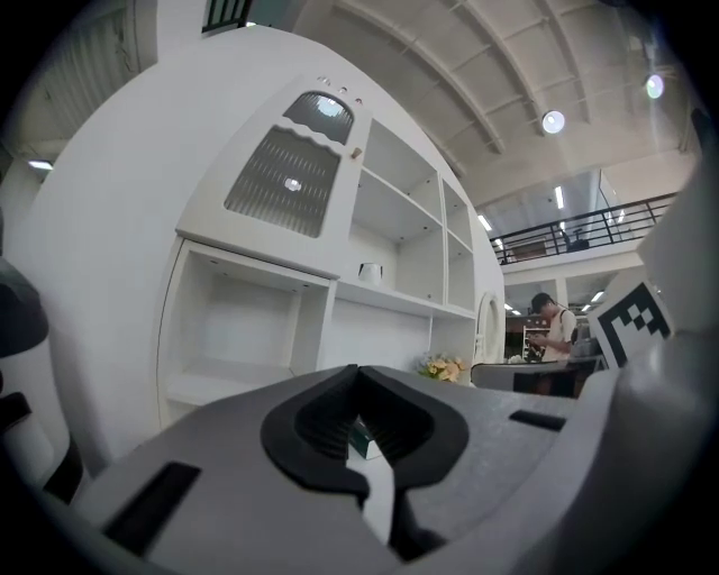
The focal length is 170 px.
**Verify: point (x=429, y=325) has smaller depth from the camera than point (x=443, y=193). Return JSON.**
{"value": false}

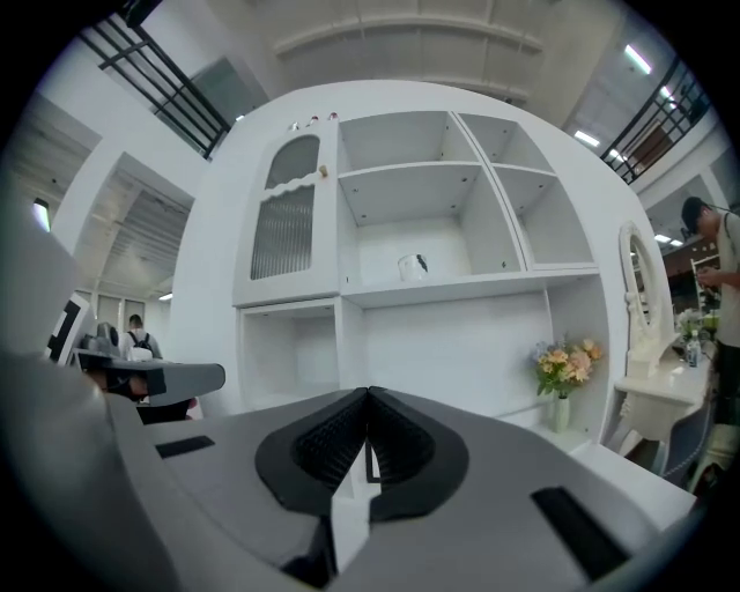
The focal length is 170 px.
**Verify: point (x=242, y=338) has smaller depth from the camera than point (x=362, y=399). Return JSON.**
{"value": false}

